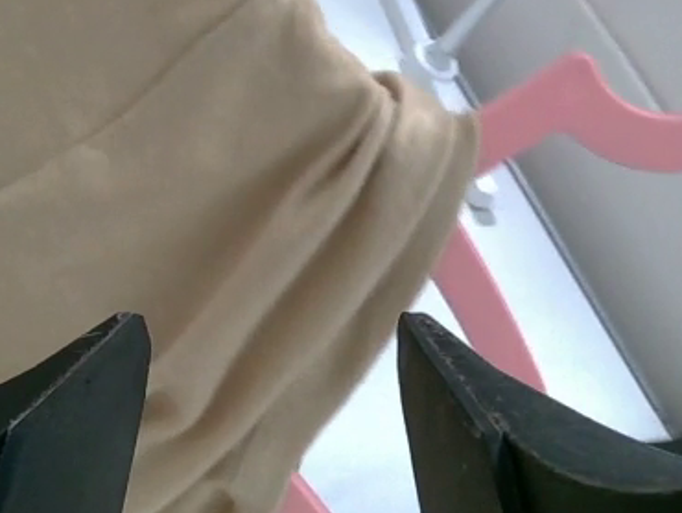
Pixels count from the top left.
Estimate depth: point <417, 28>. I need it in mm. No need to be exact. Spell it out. eight hundred seven millimetres
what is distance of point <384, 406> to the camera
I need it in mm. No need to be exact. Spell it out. five hundred sixty-three millimetres
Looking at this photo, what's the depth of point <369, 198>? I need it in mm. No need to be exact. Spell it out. one hundred ninety-two millimetres
